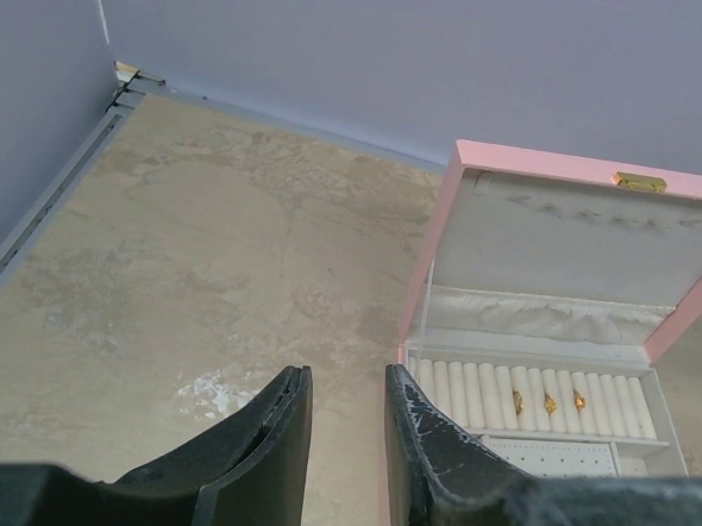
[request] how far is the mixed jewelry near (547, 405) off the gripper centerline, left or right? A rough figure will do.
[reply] right 15 cm
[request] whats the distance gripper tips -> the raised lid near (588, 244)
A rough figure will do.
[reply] ~27 cm
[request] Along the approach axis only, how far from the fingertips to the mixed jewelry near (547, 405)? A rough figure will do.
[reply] ~13 cm
